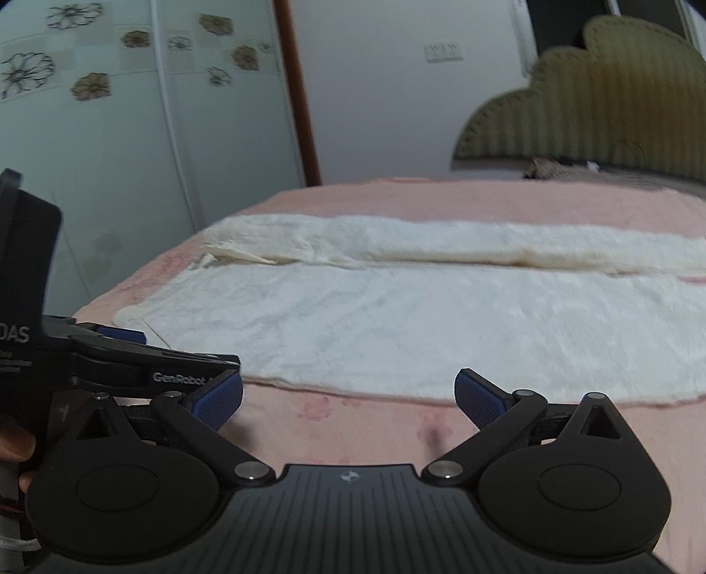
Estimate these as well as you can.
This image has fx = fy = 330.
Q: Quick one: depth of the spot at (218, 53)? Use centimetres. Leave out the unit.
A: 100.9
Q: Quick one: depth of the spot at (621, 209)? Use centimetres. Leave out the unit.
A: 43.8
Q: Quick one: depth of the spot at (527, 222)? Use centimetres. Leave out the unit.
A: 43.3
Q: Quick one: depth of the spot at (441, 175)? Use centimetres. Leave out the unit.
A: 147.6
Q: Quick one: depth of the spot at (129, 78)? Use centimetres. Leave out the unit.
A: 68.1
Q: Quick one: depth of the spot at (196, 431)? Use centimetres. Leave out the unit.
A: 6.9
